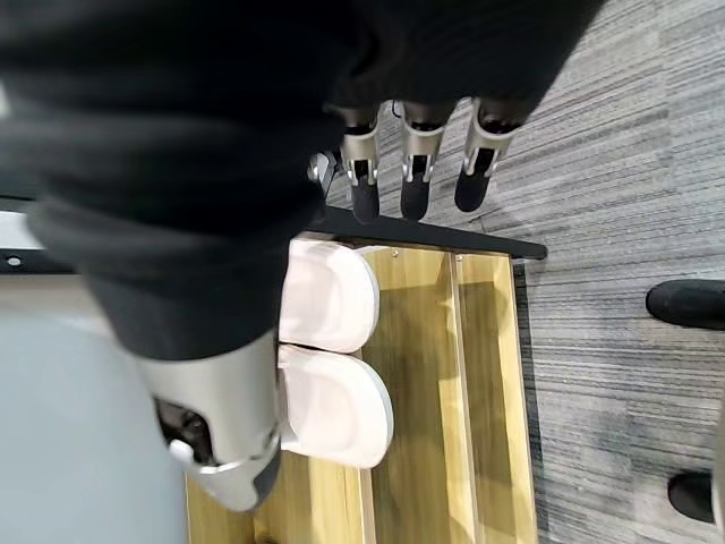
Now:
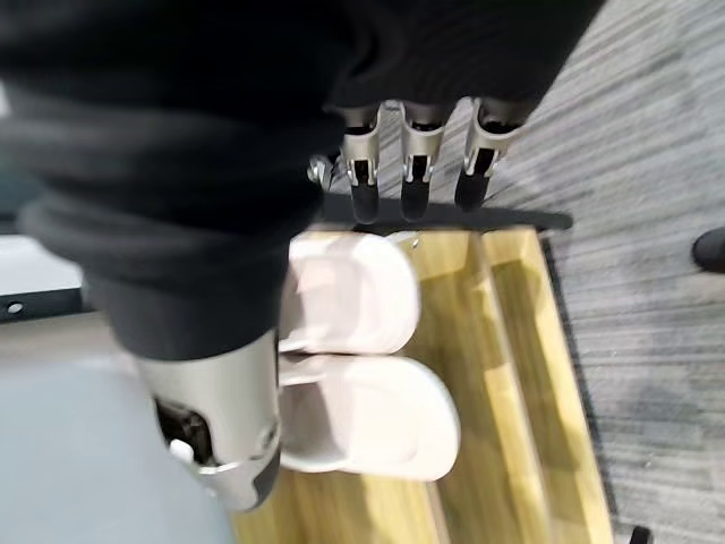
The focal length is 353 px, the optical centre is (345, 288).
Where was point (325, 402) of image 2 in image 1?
[287, 388]
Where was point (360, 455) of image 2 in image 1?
[309, 439]
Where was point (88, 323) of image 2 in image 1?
[73, 285]
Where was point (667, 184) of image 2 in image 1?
[635, 232]
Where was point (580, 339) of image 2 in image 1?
[537, 363]
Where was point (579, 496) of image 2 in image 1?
[512, 508]
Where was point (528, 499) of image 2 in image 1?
[459, 502]
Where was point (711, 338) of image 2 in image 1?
[653, 380]
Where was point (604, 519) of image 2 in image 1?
[532, 534]
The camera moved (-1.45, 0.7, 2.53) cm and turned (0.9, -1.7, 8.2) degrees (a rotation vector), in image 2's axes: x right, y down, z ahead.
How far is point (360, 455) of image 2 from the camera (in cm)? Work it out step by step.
In image 1: (309, 439)
Lens distortion: small
With the camera's turn undone = (309, 439) rotated by (-0.9, 1.7, -8.2) degrees = (342, 448)
Parallax in x = 342 - 360 = -18 px
Pixels from centre = 342 - 345 = -3 px
Depth = (focal length · move right - pixels from centre · move ahead) / parallax = (353 · (-1.45) - (-3) · 2.53) / (-18) = (-511.85 - (-7.59)) / (-18) = -504.26 / (-18) = 28.0 cm
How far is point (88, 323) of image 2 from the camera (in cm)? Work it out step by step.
In image 1: (73, 285)
Lens distortion: small
With the camera's turn undone = (73, 285) rotated by (-0.9, 1.7, -8.2) degrees = (92, 328)
Parallax in y = 328 - 323 = 5 px, too small to triangulate
Depth ≈ 32.4 cm
